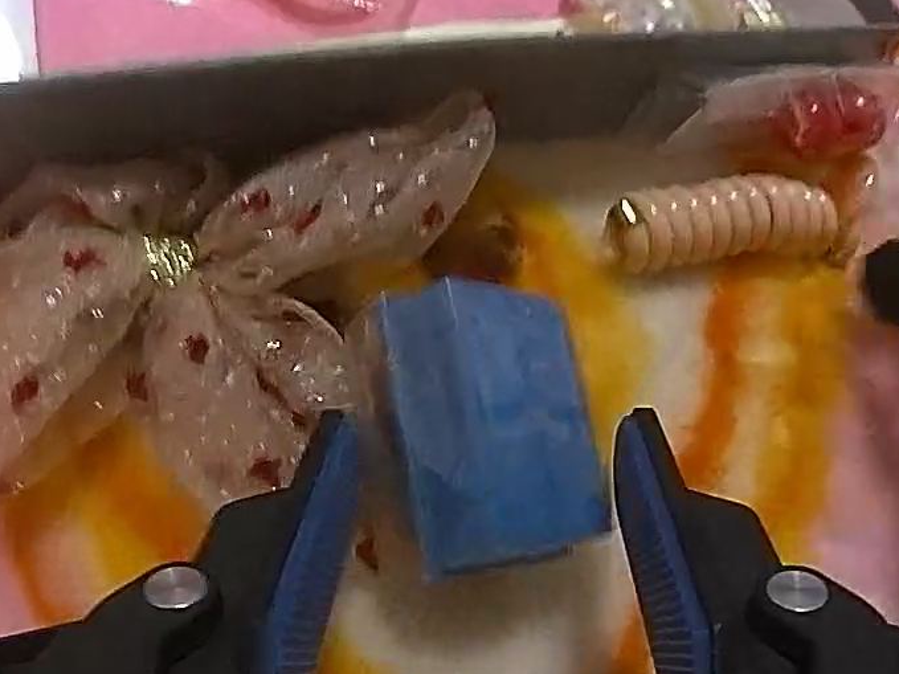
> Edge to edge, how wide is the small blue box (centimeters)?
2.8 cm
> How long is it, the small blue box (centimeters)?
4.0 cm
